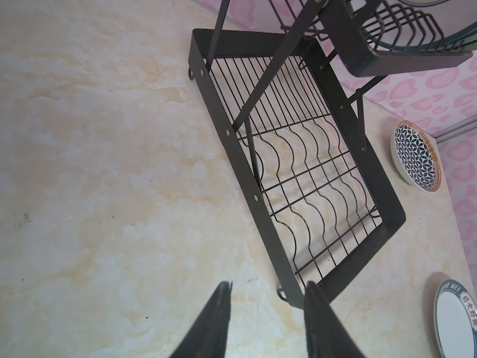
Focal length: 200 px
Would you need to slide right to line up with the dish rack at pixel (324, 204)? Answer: yes
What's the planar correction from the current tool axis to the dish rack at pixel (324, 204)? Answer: right: 11.3 centimetres, then down: 13.2 centimetres
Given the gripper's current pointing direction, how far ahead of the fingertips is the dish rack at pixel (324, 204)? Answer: 26.7 centimetres
